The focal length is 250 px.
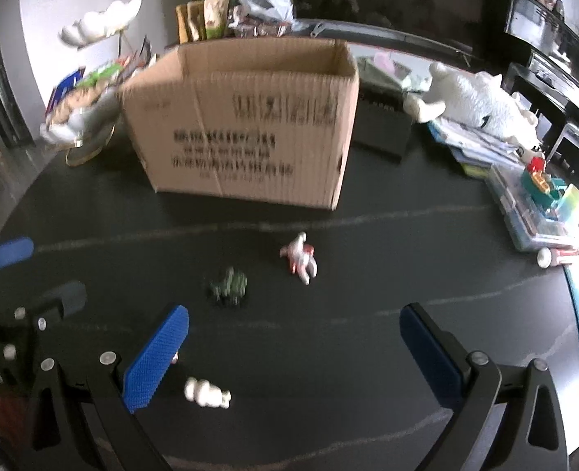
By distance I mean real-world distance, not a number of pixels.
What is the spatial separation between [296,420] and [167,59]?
1.353 feet

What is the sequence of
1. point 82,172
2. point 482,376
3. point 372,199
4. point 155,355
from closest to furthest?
point 482,376
point 155,355
point 372,199
point 82,172

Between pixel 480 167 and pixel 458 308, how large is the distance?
10.14 inches

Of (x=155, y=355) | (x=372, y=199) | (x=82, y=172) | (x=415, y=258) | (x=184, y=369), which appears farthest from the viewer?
(x=82, y=172)

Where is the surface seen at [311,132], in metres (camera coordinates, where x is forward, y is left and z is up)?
(0.196, -0.018, 0.084)

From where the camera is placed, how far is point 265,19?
1026 millimetres

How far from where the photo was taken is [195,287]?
22.6cm

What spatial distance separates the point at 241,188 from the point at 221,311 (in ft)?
0.43

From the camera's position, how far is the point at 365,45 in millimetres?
954

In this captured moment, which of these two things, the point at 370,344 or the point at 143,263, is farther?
the point at 143,263

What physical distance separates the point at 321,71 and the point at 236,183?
172 millimetres

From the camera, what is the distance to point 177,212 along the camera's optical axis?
0.28m

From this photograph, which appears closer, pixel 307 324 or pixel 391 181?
pixel 307 324

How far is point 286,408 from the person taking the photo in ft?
0.54

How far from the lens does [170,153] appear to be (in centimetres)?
24.0

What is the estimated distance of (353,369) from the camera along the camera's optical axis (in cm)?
18.2

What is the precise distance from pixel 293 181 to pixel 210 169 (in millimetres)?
90

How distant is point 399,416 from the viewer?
0.504 ft

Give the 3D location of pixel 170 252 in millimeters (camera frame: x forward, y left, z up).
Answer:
(248, 126, -19)

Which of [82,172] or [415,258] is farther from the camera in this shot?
[82,172]

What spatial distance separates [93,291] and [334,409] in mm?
270

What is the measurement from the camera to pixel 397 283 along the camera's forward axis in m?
0.23

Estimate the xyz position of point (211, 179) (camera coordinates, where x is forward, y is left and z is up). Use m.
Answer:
(0.266, 0.087, 0.061)
